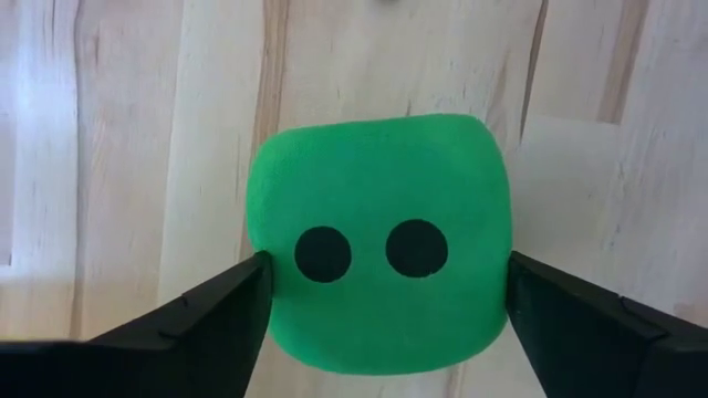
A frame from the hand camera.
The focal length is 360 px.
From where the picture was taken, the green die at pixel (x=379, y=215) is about 100 mm away.
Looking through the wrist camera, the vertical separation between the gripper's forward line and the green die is 18 mm up.
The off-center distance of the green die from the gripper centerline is 4 mm to the left.
